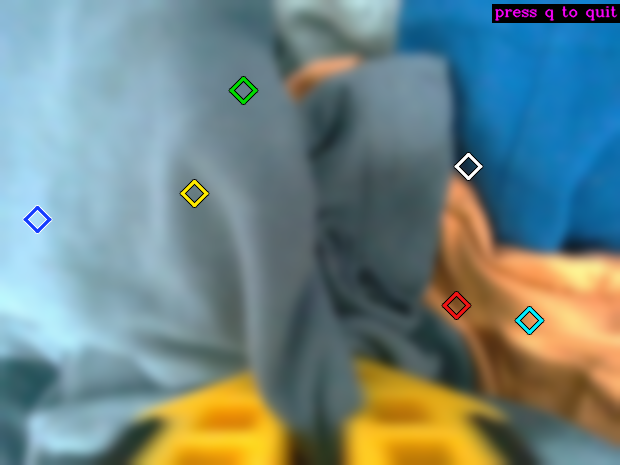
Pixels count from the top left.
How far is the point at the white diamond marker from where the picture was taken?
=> Looks like 8.9 centimeters.
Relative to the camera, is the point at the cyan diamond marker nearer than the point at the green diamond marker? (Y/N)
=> N
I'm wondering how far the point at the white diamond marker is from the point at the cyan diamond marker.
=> My estimate is 3.8 centimeters.
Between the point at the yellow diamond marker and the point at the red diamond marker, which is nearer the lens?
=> It looks like the point at the yellow diamond marker is nearer.
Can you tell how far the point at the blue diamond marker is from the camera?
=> It's roughly 8.0 centimeters from the lens.
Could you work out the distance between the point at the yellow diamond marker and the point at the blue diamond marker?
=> Straight line: 4.1 centimeters.
